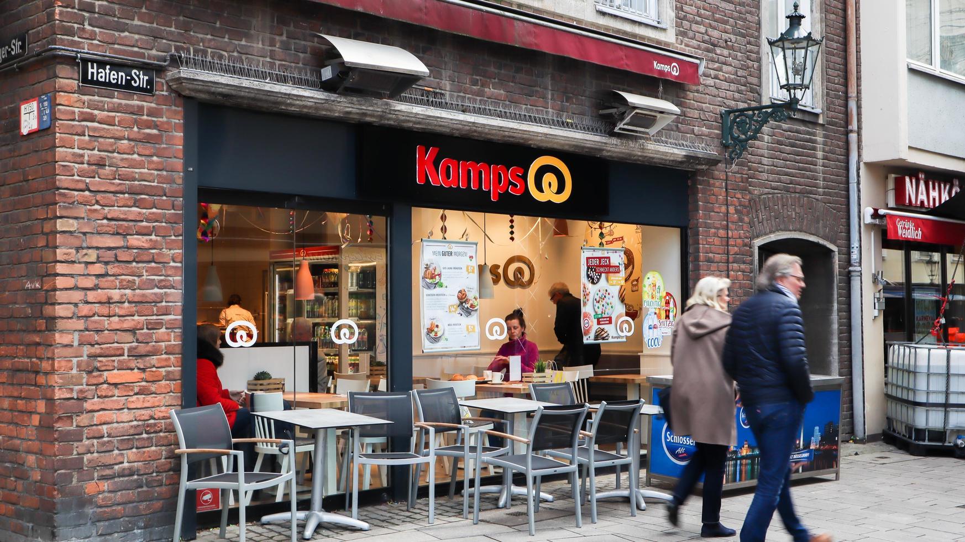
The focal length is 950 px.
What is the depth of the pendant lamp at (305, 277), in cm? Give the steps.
Edge pixels: (305, 260), (305, 300)
Actual span: about 31.7 cm
Apparent span = 300 - 260 = 40 px
Depth = focal length * actual span / apparent span = 950 * 31.7 / 40 = 752.9 cm
